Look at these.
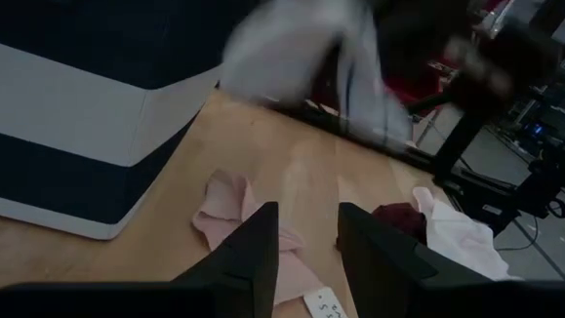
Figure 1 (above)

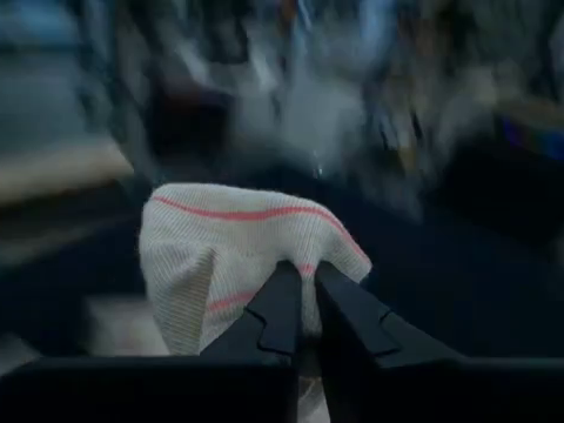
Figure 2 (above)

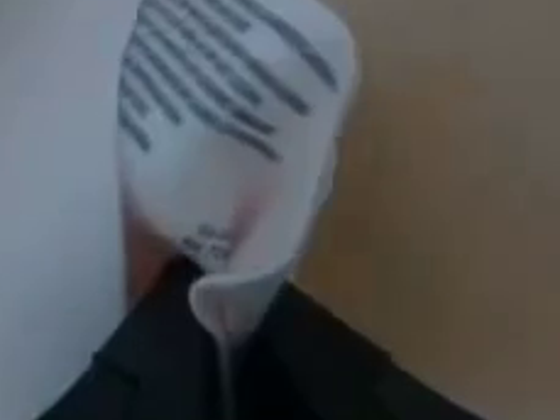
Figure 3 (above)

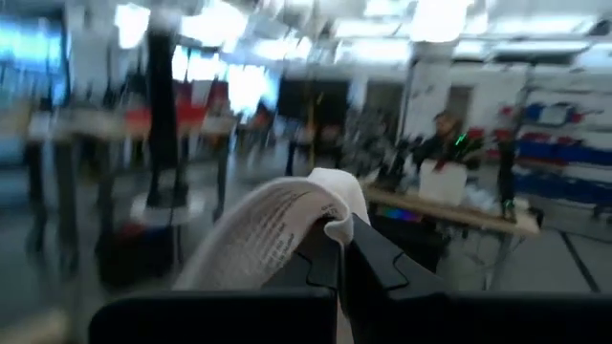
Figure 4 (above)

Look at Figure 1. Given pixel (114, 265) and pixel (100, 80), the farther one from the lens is pixel (114, 265).
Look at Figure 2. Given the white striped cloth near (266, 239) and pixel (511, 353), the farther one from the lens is pixel (511, 353).
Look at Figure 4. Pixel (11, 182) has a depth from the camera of 93.6 inches.
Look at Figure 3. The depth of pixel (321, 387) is 2.8 inches.
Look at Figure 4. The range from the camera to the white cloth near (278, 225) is 4.3 inches.
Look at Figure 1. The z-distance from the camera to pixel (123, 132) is 8.3 inches.
